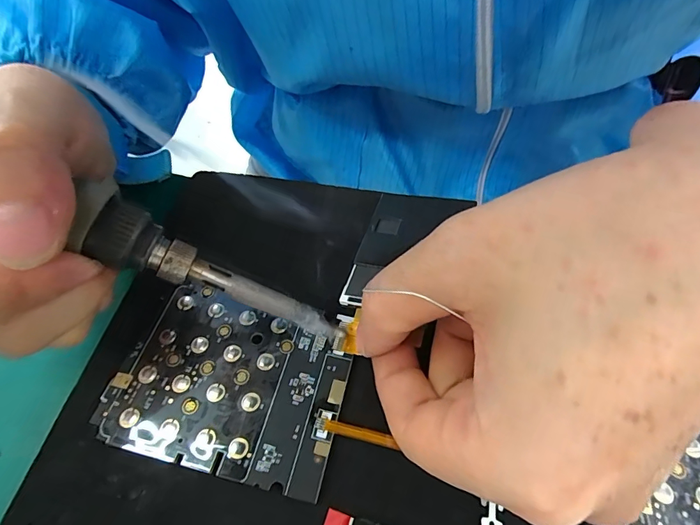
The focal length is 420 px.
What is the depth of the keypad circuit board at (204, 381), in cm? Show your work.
Opposite edges: (106, 386), (330, 449)
Physical size ≈ 7.9 cm
Size in pixels = √((330 − 106)² + (449 − 386)²) = 233 px
Distance = focal length × physical size ÷ size in pixels = 420 × 7.9 ÷ 233 = 14.2 cm
